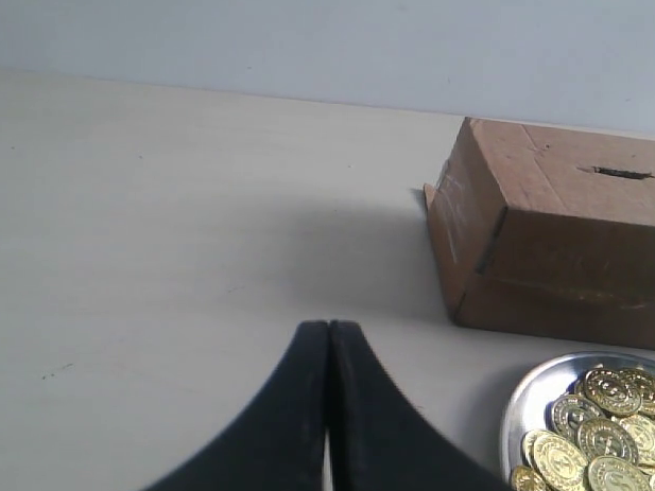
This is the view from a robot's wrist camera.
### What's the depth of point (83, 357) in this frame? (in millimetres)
315 mm

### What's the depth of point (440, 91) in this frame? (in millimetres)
657 mm

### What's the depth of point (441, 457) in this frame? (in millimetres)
69 mm

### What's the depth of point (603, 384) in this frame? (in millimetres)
336 mm

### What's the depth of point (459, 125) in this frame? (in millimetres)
650 mm

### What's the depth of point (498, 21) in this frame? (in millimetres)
605 mm

